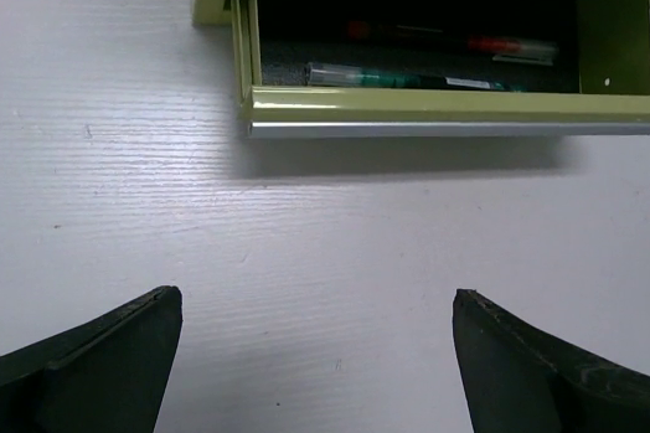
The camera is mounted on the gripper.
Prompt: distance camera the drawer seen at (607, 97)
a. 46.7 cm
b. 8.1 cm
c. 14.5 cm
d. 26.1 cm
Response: d. 26.1 cm

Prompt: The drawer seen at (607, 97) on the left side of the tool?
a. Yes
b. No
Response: b. No

